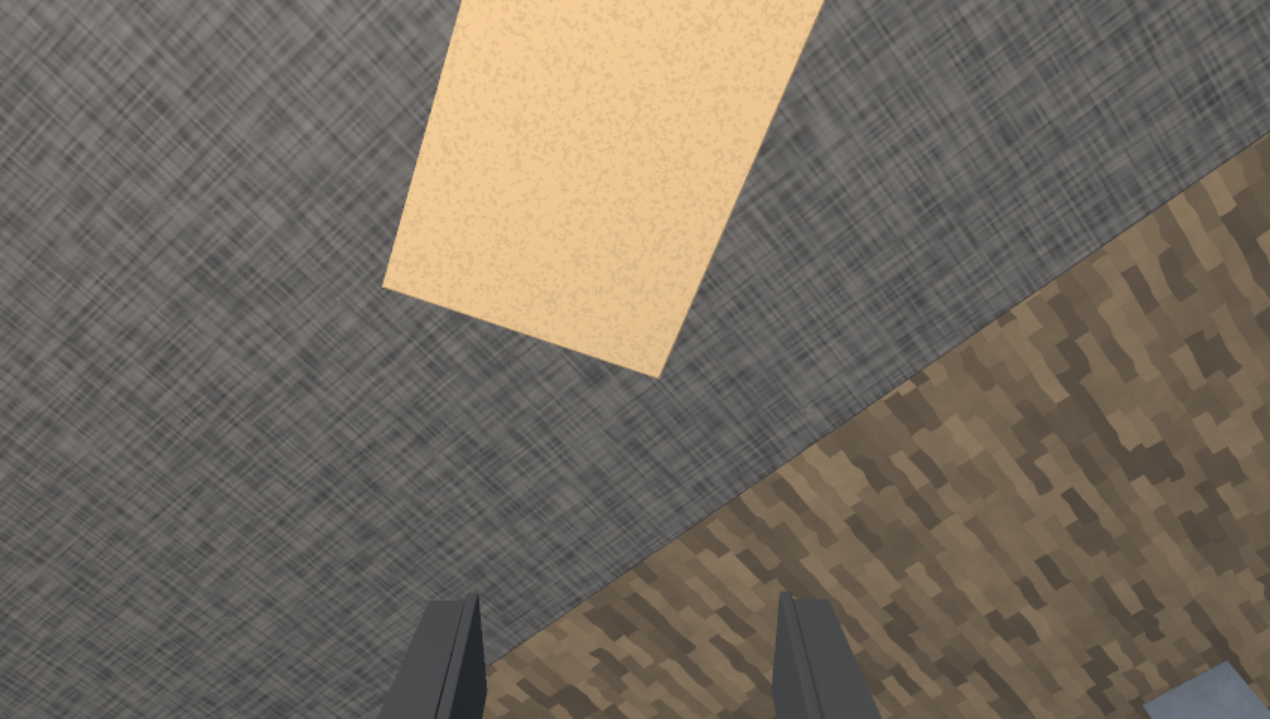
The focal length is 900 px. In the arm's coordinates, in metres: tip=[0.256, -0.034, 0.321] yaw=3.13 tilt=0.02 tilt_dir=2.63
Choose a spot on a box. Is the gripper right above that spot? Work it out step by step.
Box: pixel (592, 164)
Going straight down, the gripper lands at: (618, 127)
Error right in the picture ≈ -0.010 m
Error up in the picture ≈ -0.013 m
Picture right, in the arm's axes = (cos(yaw), sin(yaw)) = (cos(3.13), sin(3.13)) = (-1.000, 0.012)
Picture up, in the arm's axes = (-sin(yaw), cos(yaw)) = (-0.012, -1.000)
Move = error right · picture right + error up · picture up = -0.010 · (-1.000, 0.012) + (-0.013) · (-0.012, -1.000) = (0.010, 0.013) m
Goal = tip + move = (0.256, -0.034) + (0.010, 0.013) = (0.266, -0.021) m
Length of the move = √(0.010² + 0.013²) = 0.016 m
Lined up (within 0.02 m)? 0.016 < 0.02, so yes
